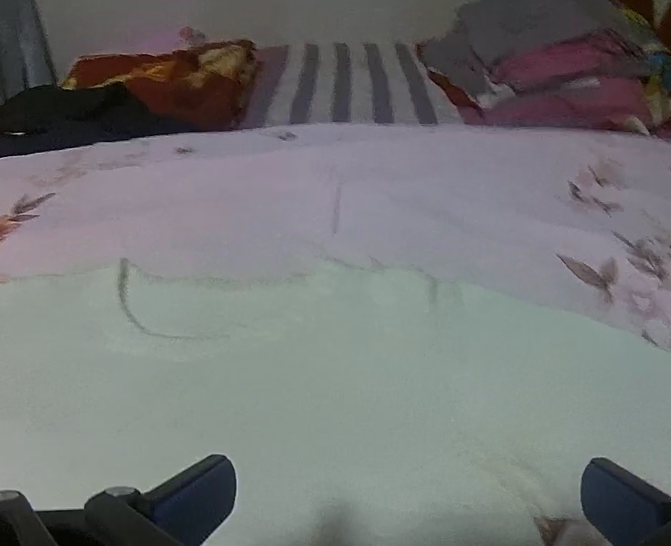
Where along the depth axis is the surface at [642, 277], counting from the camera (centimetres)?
Maybe 35.5 centimetres.

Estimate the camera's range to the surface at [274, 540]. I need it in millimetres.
Depth: 216 millimetres.

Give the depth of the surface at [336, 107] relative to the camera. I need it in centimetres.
The surface at [336, 107] sits about 127.3 centimetres away.

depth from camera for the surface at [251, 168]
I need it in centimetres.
It's roughly 47.6 centimetres from the lens.

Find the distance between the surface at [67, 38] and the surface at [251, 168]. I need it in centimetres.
Around 171.4 centimetres, point to point.

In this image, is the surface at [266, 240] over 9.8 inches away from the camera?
Yes

